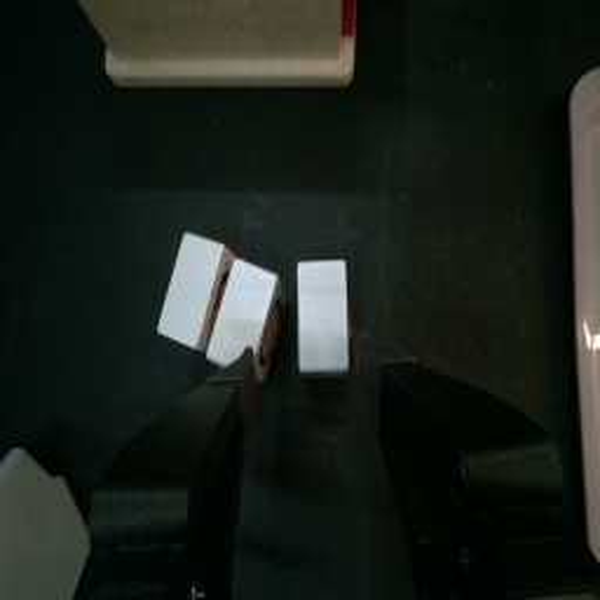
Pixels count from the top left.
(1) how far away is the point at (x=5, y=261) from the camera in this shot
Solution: 0.20 metres
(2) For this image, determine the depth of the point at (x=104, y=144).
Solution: 0.20 metres
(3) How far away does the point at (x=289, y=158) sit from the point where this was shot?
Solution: 0.19 metres
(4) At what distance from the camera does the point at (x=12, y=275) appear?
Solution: 0.20 metres
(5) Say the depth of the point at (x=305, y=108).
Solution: 0.19 metres
